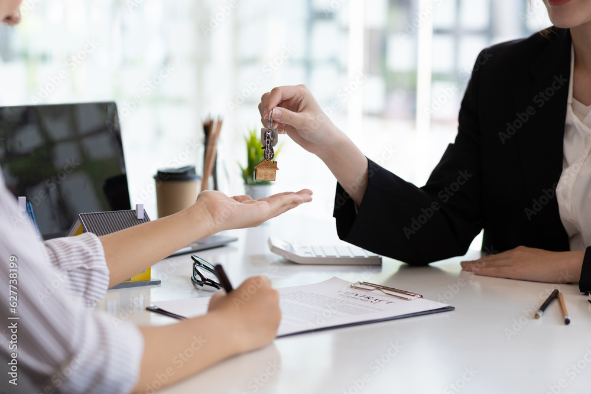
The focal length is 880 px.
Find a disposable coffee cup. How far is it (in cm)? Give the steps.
Pixel: (175, 189)
Edge pixels: (158, 217), (191, 166)
Size in the image = √((191 - 158)² + (217 - 166)²) = 61 px
Actual size ≈ 10.4 cm
Depth = focal length × actual size / size in the image = 880 × 10.4 / 61 = 150.0 cm
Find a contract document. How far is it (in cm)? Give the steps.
Pixel: (322, 308)
Edge pixels: (152, 303), (453, 308)
Size in the image = √((453 - 152)² + (308 - 303)²) = 301 px
Actual size ≈ 36.6 cm
Depth = focal length × actual size / size in the image = 880 × 36.6 / 301 = 107.0 cm
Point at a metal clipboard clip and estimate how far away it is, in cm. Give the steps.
Pixel: (386, 290)
Edge pixels: (351, 284), (421, 298)
Size in the image = √((421 - 351)² + (298 - 284)²) = 71 px
Actual size ≈ 9.3 cm
Depth = focal length × actual size / size in the image = 880 × 9.3 / 71 = 115.3 cm
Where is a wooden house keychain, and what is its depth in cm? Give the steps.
Pixel: (269, 154)
Edge pixels: (265, 180), (270, 114)
Size in the image = √((270 - 265)² + (180 - 114)²) = 66 px
Actual size ≈ 9.5 cm
Depth = focal length × actual size / size in the image = 880 × 9.5 / 66 = 126.7 cm
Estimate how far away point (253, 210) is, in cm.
108.6
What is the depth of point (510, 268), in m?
1.245
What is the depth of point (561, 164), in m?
1.320
